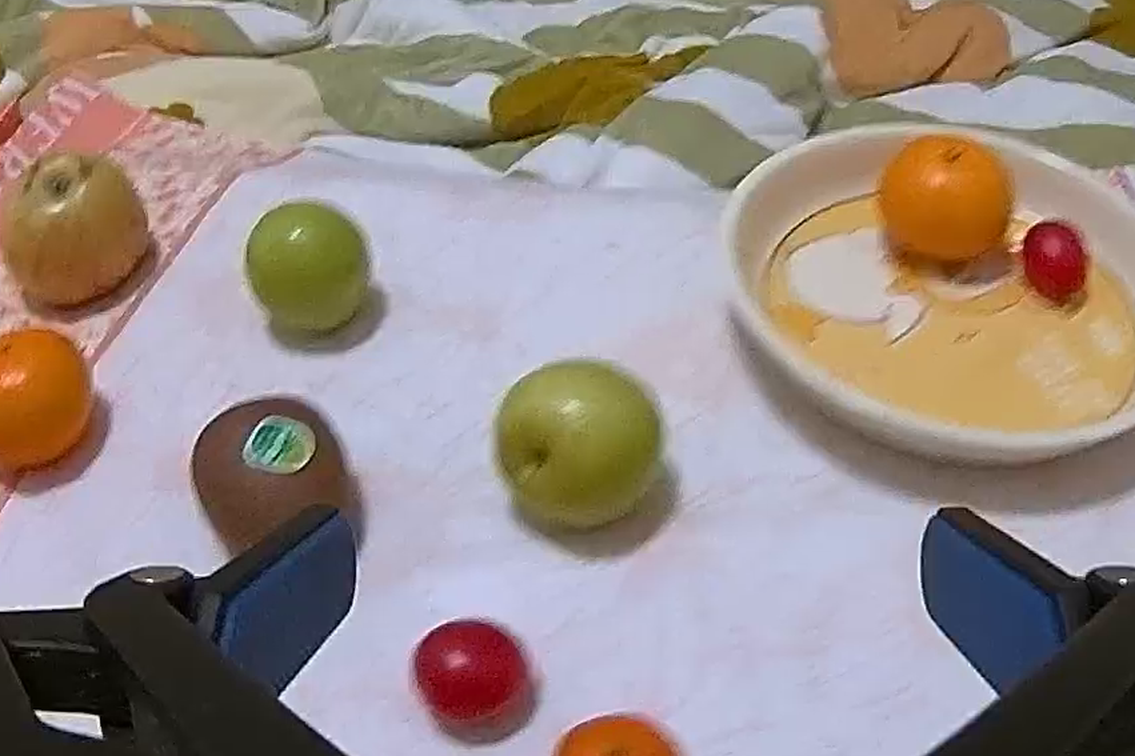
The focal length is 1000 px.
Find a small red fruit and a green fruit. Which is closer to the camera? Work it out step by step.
Small red fruit: pixel (472, 670), depth ≈ 25.8 cm
Green fruit: pixel (310, 272), depth ≈ 37.5 cm
Comparison: 25.8 < 37.5
Answer: small red fruit
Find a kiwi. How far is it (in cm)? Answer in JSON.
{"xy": [266, 459], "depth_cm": 29.5}
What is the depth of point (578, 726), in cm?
24.7
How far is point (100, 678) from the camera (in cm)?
7.9
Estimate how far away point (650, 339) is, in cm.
39.7
